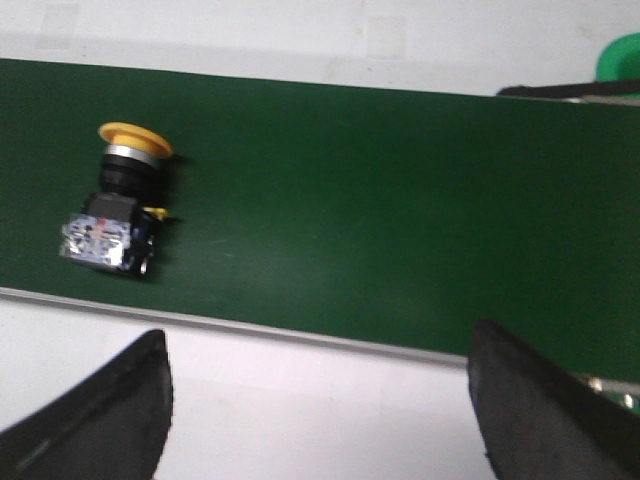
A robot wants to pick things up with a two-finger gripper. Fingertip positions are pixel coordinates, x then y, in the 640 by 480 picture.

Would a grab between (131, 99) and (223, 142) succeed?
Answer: No

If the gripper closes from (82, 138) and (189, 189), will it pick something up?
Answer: Yes

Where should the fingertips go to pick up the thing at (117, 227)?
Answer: [[85, 195], [175, 215]]

